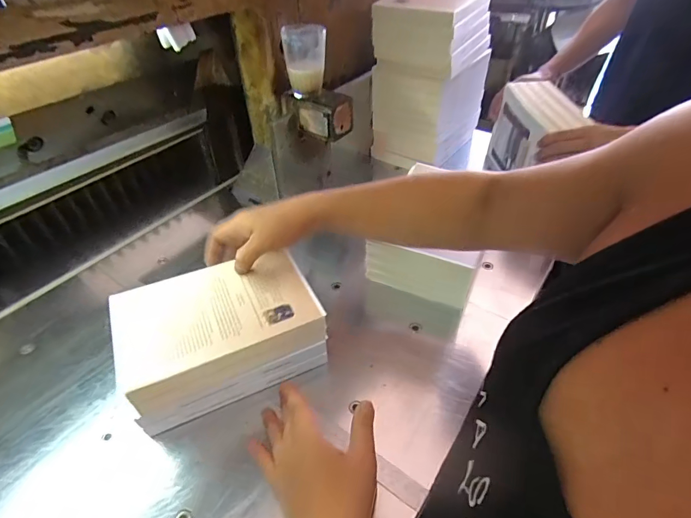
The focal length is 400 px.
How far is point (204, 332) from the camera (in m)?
0.430
